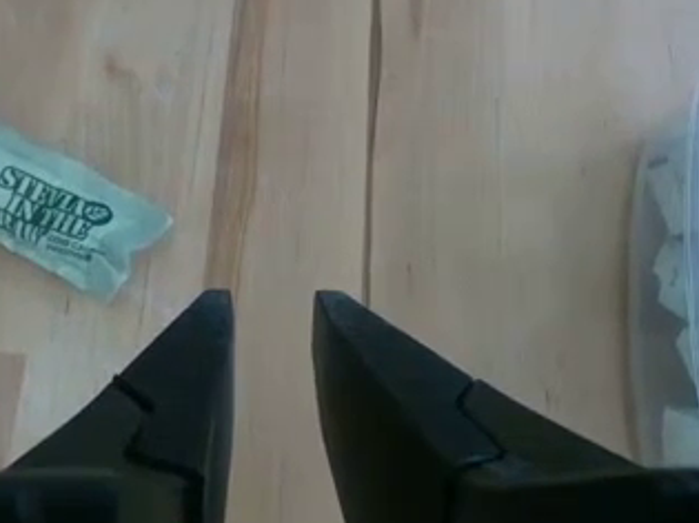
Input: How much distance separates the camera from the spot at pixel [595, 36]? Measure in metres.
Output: Somewhere near 0.245 metres.
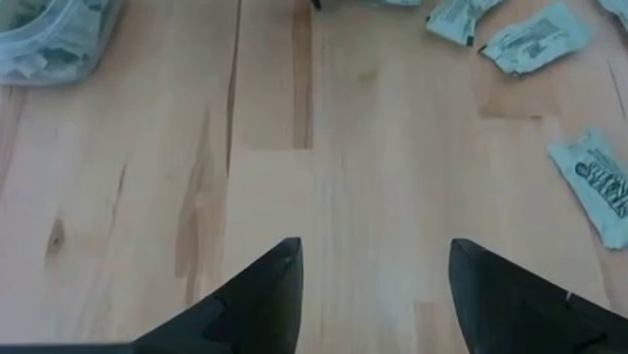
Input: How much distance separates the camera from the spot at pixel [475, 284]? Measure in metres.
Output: Somewhere near 0.087 metres.
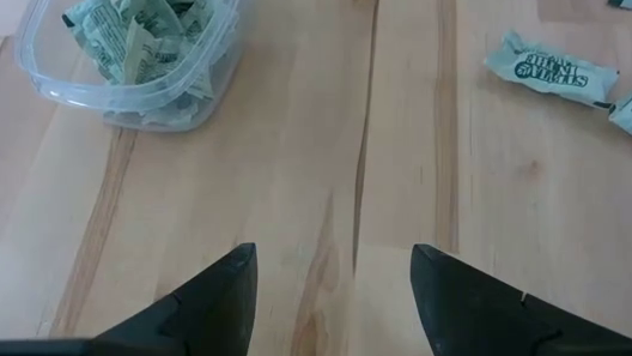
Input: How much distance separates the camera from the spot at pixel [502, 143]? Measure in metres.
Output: Somewhere near 0.189 metres.
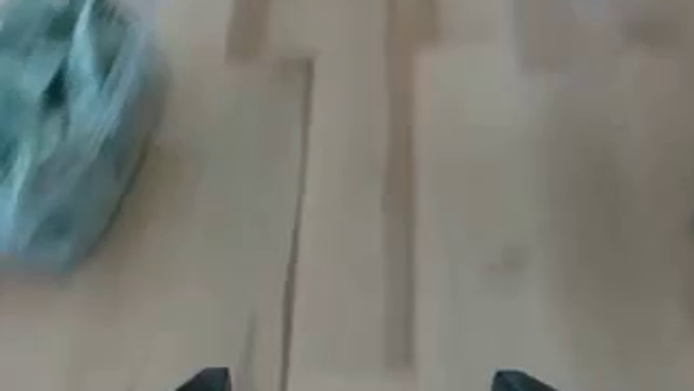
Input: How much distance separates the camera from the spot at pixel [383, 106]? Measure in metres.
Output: Somewhere near 0.302 metres.
